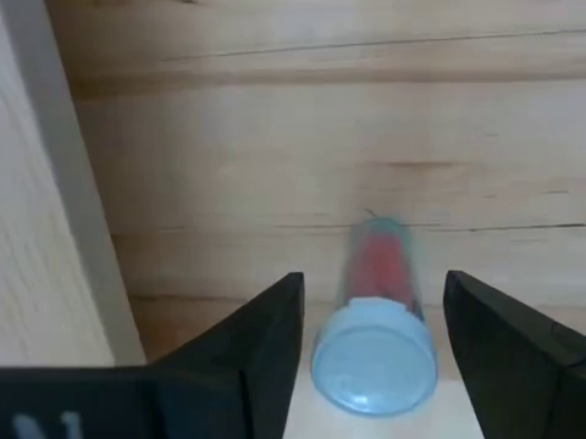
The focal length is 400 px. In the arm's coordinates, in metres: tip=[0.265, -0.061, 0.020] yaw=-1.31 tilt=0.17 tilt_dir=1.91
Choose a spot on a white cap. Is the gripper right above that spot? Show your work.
White cap: at (372, 351)
Going straight down, the gripper lands at: (375, 289)
Error right in the image ≈ 0.002 m
Error up in the image ≈ -0.001 m
Image right, in the arm's axes = (cos(yaw), sin(yaw)) = (cos(-1.31), sin(-1.31)) = (0.258, -0.966)
Image up, in the arm's axes = (-sin(yaw), cos(yaw)) = (0.966, 0.258)
Move = error right · image right + error up · image up = 0.002 · (0.258, -0.966) + (-0.001) · (0.966, 0.258) = (0.000, -0.002) m
New position = tip + move = (0.265, -0.061) + (0.000, -0.002) = (0.265, -0.063) m
Length of the move = √(0.000² + (-0.002)²) = 0.002 m
Lined up (within 0.02 m)? 0.002 < 0.02, so yes
